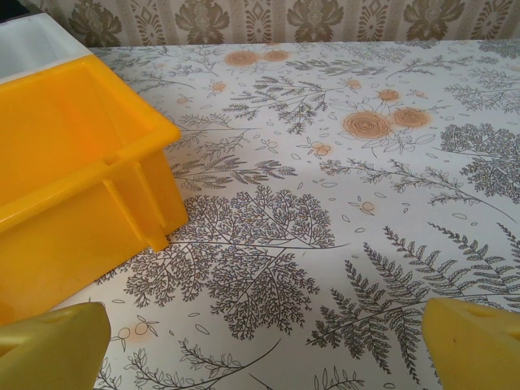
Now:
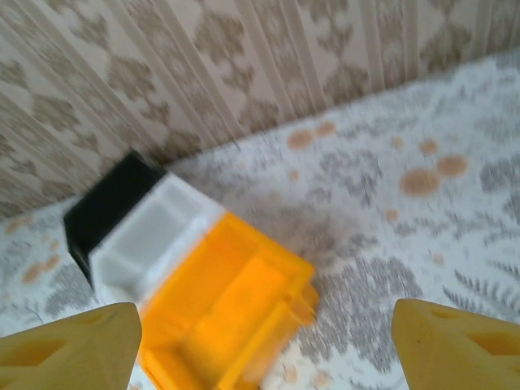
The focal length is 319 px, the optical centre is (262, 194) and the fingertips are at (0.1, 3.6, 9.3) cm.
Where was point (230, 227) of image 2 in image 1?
[88, 73]
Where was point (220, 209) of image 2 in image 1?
[85, 52]
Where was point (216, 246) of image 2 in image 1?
[53, 95]
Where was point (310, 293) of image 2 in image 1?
[167, 191]
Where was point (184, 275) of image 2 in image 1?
out of view
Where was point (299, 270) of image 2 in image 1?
[152, 129]
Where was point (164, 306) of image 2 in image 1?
out of view
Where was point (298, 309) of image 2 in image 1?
[132, 199]
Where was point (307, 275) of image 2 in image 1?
[164, 137]
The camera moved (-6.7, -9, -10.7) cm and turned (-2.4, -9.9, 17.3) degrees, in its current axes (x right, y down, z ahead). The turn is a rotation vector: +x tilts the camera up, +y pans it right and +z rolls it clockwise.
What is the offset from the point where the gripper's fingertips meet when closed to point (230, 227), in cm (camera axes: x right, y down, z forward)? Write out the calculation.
Same point in image 1: (88, 73)
Lens distortion: small
With the camera's turn undone = (88, 73) rotated by (2.4, 9.9, -17.3) degrees = (124, 114)
Parallax in y = 114 − 227 = -113 px
Pixels from centre = 114 − 194 = -80 px
Depth = (focal length × move down − pixels from centre × move ahead) ÷ parallax = (319 × (-9) − (-80) × (-10.7)) ÷ (-113) = (-2871 − 856) ÷ (-113) = -3727 ÷ (-113) = 33.0 cm
Right of the camera = (x − centre x) × depth ÷ focal length = (230 − 262) × 33.0 ÷ 319 = -3.3 cm
Down from the camera = (y − centre y) × depth ÷ focal length = (227 − 194) × 33.0 ÷ 319 = 3.4 cm
Offset = (right, down, depth) − fingertips = (-3.3, 3.4, 33.0) − (0.1, 3.6, 9.3) = (-3.4, -0.2, 23.7) cm
Is that point where the fingertips would close? no
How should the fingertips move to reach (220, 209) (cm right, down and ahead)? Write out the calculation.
Same point in image 1: (85, 52)
Lens distortion: small
With the camera's turn undone = (85, 52) rotated by (2.4, 9.9, -17.3) degrees = (116, 96)
Parallax in y = 96 − 209 = -113 px
Pixels from centre = 96 − 194 = -98 px
Depth = (focal length × move down − pixels from centre × move ahead) ÷ parallax = (319 × (-9) − (-98) × (-10.7)) ÷ (-113) = (-2871 − 1048.6) ÷ (-113) = -3919.6 ÷ (-113) = 34.7 cm
Right of the camera = (x − centre x) × depth ÷ focal length = (220 − 262) × 34.7 ÷ 319 = -4.6 cm
Down from the camera = (y − centre y) × depth ÷ focal length = (209 − 194) × 34.7 ÷ 319 = 1.6 cm
Offset = (right, down, depth) − fingertips = (-4.6, 1.6, 34.7) − (0.1, 3.6, 9.3) = (-4.7, -2.0, 25.4) cm
Is that point where the fingertips would close? no
